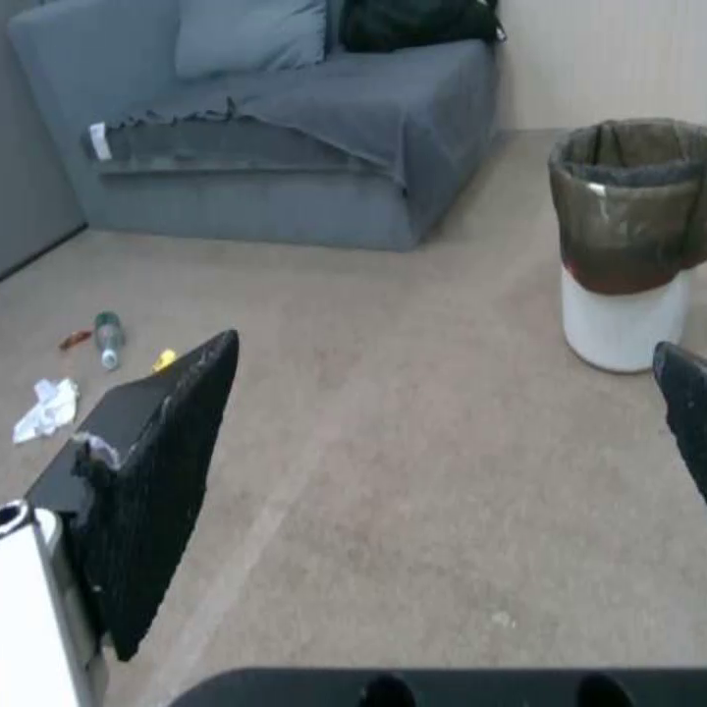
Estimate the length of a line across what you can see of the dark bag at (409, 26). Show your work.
True size ≈ 52.6 cm
Opposite edges: (341, 26), (501, 26)
Size in the image = 501 - 341 = 160 px
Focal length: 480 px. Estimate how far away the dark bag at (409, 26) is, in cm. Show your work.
Depth = focal length · true size / size in the image = 480 · 52.6 / 160 = 157.8 cm
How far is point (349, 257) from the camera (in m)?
1.292
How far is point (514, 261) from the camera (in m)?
1.125
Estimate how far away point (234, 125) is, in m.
1.286
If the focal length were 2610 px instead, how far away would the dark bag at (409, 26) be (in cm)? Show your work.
Depth = focal length · true size / size in the image = 2610 · 52.6 / 160 = 858.0 cm
